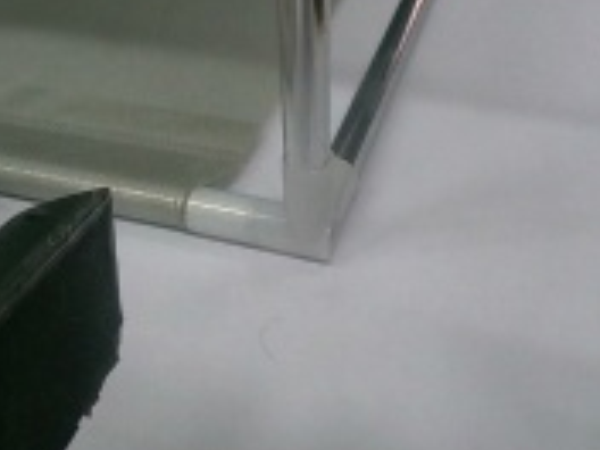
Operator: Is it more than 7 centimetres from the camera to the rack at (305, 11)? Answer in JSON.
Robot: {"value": true}
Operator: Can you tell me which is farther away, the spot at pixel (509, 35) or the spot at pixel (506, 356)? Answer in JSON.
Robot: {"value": "spot at pixel (509, 35)"}
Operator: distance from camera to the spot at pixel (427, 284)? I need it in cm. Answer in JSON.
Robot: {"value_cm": 16.8}
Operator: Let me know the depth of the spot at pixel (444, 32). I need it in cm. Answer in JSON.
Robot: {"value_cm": 25.5}
